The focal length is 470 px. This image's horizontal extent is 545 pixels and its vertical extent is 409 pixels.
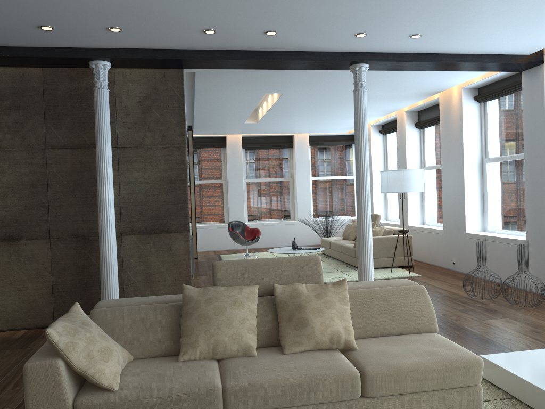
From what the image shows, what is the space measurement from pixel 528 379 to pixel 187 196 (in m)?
3.84

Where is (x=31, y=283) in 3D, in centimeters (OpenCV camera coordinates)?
(-268, 88, 525)

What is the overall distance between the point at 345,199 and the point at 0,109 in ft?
31.4

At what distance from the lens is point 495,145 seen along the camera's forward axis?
7385 mm

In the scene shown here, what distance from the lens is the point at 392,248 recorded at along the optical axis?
8378mm

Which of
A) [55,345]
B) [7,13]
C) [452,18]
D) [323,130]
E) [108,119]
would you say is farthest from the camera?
[323,130]

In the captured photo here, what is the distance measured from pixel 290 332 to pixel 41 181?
144 inches

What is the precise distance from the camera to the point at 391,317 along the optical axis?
3296 mm

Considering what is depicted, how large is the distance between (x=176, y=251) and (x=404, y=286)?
2.93 m

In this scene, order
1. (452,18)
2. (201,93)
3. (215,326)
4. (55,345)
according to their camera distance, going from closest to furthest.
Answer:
(55,345), (215,326), (452,18), (201,93)

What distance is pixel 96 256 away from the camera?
536cm

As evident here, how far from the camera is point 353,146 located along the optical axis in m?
13.3

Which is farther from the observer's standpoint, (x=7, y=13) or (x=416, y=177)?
(x=416, y=177)

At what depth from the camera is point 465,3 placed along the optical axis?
4114mm

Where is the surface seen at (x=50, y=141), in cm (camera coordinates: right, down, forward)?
(-247, -70, 526)

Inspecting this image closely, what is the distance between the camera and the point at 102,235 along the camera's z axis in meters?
5.08

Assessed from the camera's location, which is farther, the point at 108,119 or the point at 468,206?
the point at 468,206

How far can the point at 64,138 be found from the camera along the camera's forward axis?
5.28 metres

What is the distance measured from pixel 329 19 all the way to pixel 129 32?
190 cm

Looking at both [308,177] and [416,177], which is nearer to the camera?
[416,177]

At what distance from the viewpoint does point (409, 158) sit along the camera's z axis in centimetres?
963

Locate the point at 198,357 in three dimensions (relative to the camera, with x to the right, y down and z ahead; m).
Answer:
(-0.46, 0.95, 2.92)

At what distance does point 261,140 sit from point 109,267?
8.17m
